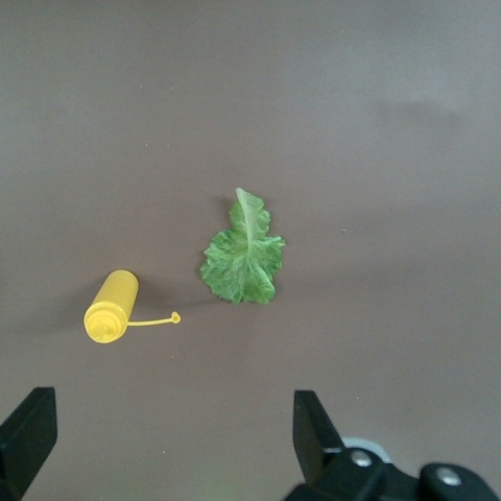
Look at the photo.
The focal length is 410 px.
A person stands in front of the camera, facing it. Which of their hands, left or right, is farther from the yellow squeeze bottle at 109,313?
left

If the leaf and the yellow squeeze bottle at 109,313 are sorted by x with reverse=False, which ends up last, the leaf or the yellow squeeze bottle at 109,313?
the leaf

